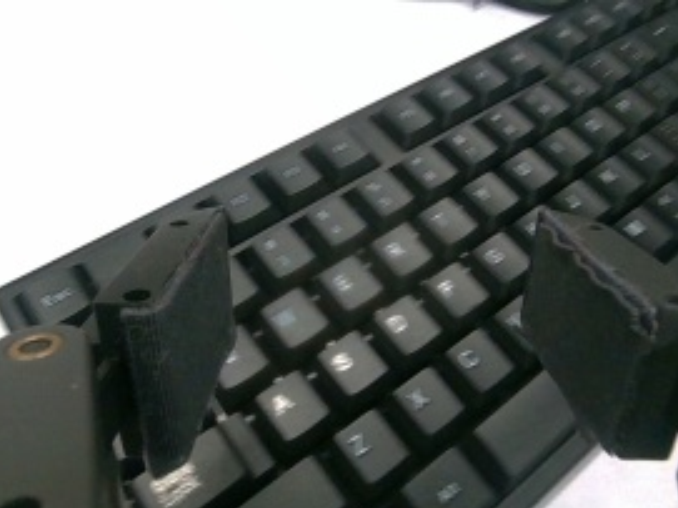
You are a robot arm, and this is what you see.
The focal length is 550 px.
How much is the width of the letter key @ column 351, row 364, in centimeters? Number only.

1.2

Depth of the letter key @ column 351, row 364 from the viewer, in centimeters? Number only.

13.9

